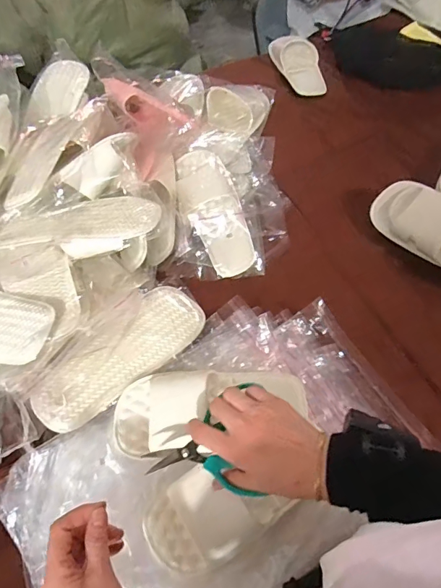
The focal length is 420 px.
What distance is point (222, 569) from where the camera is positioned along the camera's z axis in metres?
0.463

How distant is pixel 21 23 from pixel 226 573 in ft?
5.727

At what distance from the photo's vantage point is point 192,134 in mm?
772

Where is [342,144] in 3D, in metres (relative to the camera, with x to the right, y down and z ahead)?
(0.246, -0.301, 0.849)

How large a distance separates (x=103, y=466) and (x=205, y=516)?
0.144 metres

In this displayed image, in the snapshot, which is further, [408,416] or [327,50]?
[327,50]

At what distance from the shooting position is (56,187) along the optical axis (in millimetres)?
584

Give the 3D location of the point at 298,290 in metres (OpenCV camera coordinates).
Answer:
(0.127, -0.006, 0.682)

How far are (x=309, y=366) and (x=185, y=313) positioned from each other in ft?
0.641

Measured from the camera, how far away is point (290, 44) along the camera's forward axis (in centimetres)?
96.3

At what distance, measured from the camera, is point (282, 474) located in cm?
38.6

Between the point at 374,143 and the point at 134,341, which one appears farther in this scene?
the point at 374,143

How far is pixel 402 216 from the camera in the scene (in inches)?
27.90

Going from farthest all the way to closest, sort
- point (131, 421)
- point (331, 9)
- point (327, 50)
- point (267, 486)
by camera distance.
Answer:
point (331, 9) > point (327, 50) > point (131, 421) > point (267, 486)

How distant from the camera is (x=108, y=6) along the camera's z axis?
1.262 metres

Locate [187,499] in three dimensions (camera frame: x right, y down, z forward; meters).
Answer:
(-0.036, 0.228, 0.467)

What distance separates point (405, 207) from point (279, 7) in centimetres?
98.0

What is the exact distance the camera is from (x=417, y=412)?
1.903 feet

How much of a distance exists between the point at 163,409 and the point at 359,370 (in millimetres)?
290

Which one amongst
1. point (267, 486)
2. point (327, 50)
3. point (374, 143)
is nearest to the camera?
point (267, 486)

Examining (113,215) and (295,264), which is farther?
(295,264)

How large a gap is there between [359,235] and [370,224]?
0.037 meters

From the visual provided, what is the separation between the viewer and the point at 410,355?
2.014 ft
